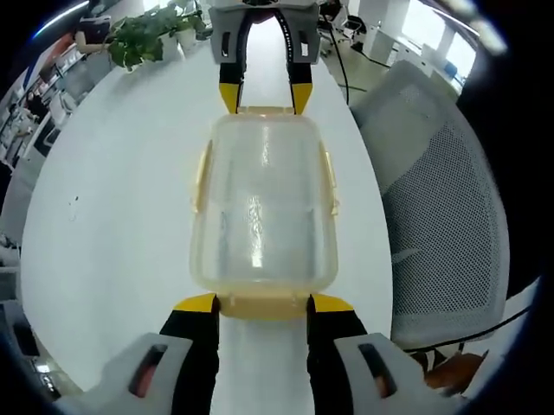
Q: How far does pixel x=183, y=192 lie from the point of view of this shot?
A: The depth is 23.7 cm.
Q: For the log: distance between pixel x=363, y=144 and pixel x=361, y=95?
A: Somewhere around 12.7 cm.
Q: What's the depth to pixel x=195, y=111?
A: Estimated at 30.3 cm.
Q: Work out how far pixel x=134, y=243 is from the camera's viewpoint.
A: Approximately 20.8 cm.
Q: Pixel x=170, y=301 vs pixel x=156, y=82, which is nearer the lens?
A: That would be pixel x=170, y=301.
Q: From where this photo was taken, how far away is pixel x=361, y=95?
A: About 29.1 cm.
